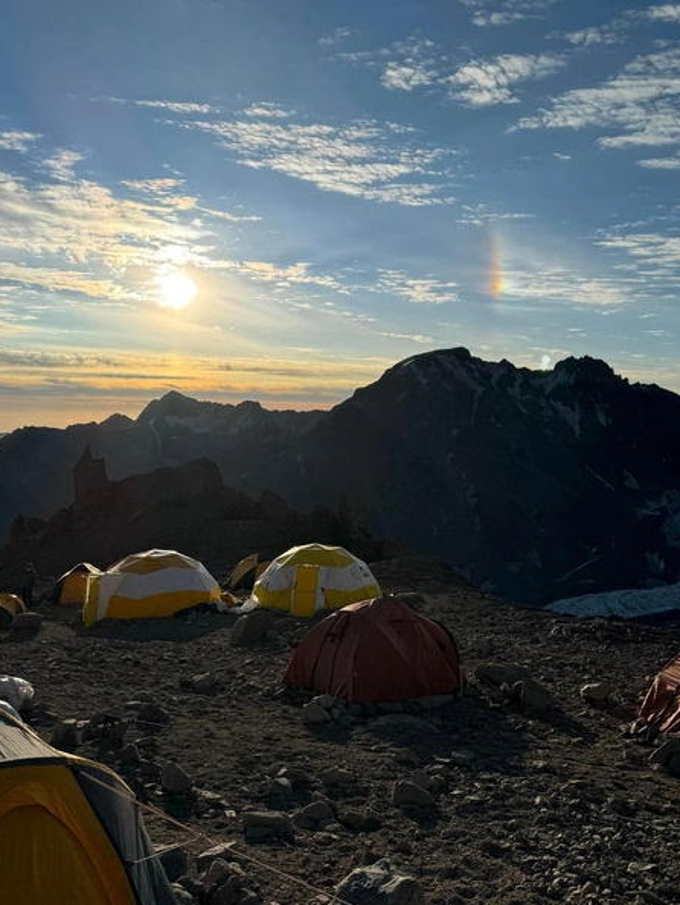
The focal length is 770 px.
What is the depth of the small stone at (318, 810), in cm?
888.3
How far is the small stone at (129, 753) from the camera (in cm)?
1034.4
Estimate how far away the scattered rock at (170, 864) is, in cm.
725.0
